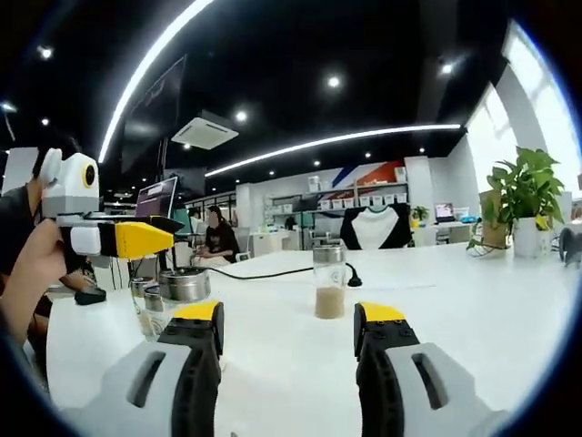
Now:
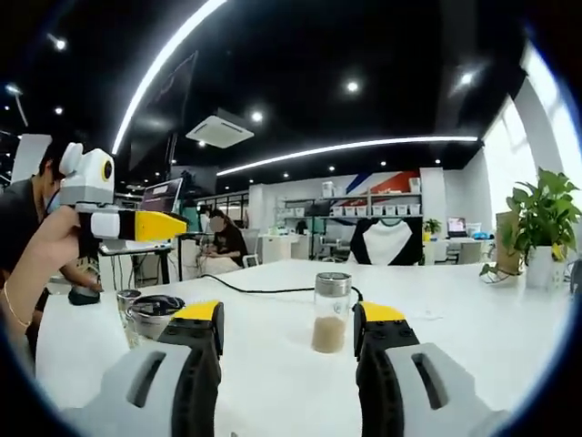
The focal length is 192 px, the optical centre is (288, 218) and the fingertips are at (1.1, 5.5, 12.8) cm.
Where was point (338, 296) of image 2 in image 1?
[334, 262]
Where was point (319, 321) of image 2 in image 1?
[319, 291]
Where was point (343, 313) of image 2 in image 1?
[340, 282]
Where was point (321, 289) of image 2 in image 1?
[318, 258]
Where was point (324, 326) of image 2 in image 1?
[323, 295]
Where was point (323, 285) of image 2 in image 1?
[319, 253]
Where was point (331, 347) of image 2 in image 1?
[332, 314]
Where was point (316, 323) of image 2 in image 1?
[317, 294]
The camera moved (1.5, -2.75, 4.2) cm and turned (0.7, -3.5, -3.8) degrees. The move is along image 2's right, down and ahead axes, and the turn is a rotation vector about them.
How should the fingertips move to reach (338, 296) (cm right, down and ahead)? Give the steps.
In image 1: (334, 262)
Lens distortion: too large to triangulate
Depth: about 24.2 cm
Right of the camera: about 6.9 cm
Down from the camera: about 10.7 cm
From the fingertips = (right, down, depth) - fingertips = (6.9, 10.7, 24.2) - (1.1, 5.5, 12.8) = (5.8, 5.2, 11.4) cm
Is that point where the fingertips would close? no
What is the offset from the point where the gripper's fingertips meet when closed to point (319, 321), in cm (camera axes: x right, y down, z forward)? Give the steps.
In image 1: (319, 291)
Lens distortion: too large to triangulate
Depth: about 25.0 cm
Right of the camera: about 4.6 cm
Down from the camera: about 15.2 cm
From the fingertips = (right, down, depth) - fingertips = (4.6, 15.2, 25.0) - (1.1, 5.5, 12.8) = (3.5, 9.7, 12.2) cm
Is that point where the fingertips would close? no
